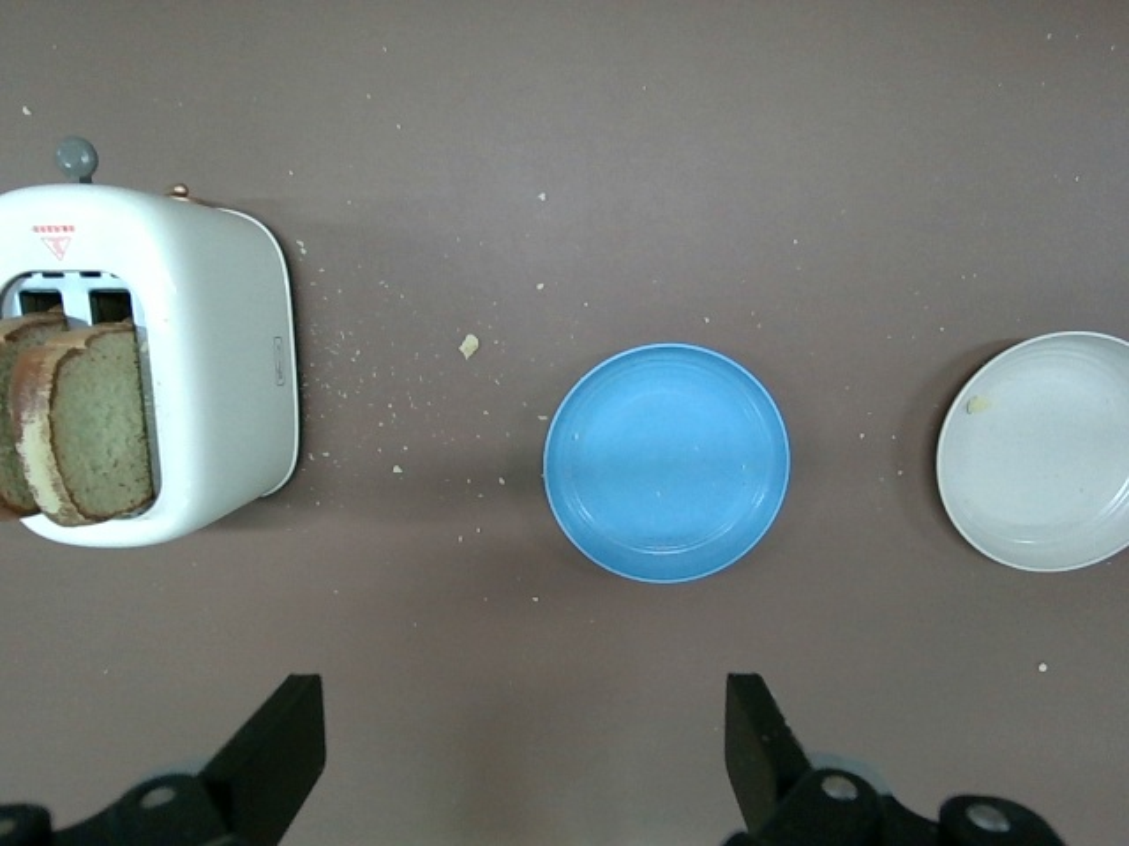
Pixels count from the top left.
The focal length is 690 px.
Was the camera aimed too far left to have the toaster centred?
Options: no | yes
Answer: no
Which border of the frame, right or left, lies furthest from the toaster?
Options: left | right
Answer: right
